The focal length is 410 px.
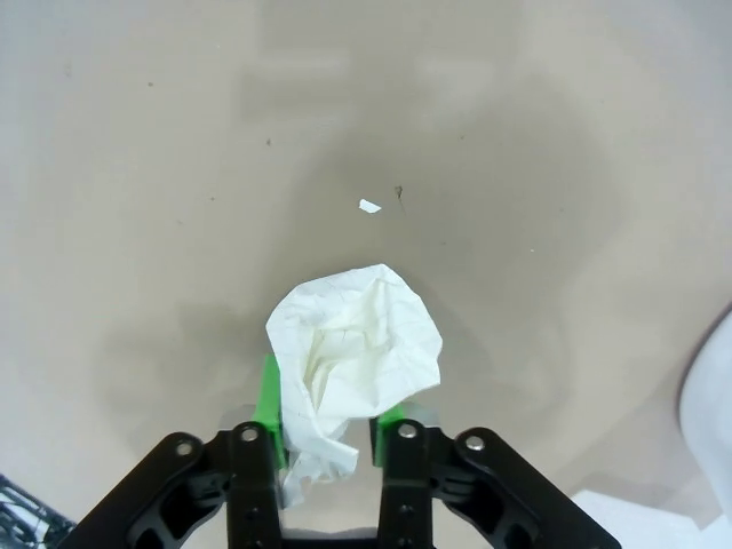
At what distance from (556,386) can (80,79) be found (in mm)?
222

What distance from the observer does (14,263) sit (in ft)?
0.47

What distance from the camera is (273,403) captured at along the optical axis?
11.7cm

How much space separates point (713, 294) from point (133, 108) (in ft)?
0.80

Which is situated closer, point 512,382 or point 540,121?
point 540,121

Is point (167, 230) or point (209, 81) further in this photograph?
point (167, 230)

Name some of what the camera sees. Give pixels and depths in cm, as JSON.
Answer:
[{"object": "tan table", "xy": [170, 172], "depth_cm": 12.4}, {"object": "tiny paper scrap", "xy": [371, 205], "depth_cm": 12.9}]

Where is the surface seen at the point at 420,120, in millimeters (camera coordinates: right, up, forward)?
(16, 49, 116)

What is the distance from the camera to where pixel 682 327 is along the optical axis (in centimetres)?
15.0

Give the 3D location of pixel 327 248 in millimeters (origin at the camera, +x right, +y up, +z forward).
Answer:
(-13, 12, 137)

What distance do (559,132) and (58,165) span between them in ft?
0.58

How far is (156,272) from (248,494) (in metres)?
0.10

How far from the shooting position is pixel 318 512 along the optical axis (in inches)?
8.43

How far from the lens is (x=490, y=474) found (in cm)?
8.9

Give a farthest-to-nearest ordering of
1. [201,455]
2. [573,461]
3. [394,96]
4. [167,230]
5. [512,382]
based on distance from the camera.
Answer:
[573,461]
[512,382]
[167,230]
[394,96]
[201,455]

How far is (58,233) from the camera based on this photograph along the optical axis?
0.14 meters

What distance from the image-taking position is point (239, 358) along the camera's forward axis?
161 mm

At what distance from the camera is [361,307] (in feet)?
0.42
